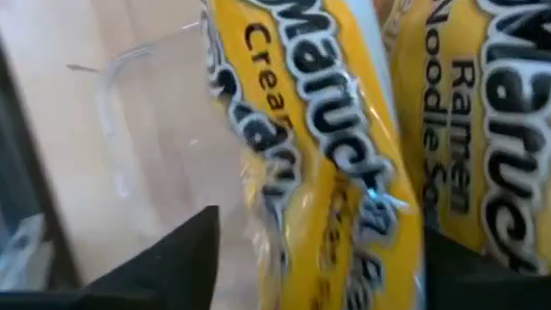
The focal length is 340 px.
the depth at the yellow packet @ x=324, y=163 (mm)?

71 millimeters

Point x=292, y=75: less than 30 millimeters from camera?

no

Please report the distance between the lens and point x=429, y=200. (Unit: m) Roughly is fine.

0.09 meters

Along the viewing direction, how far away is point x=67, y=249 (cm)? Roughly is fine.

19 centimeters

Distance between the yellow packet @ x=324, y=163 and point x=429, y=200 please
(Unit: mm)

37 millimeters

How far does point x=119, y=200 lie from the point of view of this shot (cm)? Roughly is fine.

18 centimeters

